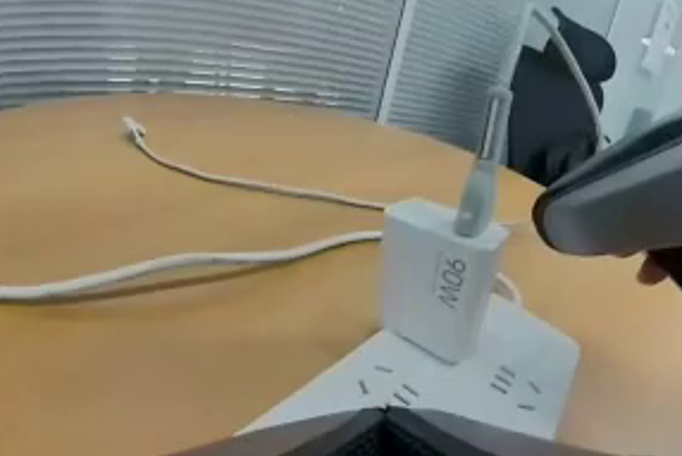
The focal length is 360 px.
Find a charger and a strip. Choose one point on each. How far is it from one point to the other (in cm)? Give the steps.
Charger: at (447, 275), depth: about 14.0 cm
Strip: at (509, 376), depth: about 15.4 cm
Gap in the image plane: about 5.9 cm
Depth gap = 15.4 - 14.0 = 1.4 cm
Distance = sqrt(gap in the image plane^2 + depth gap^2) = sqrt(5.9^2 + 1.4^2) = 6.1 cm
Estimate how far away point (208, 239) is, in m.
0.239
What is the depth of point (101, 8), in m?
0.509
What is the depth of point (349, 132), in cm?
63.3
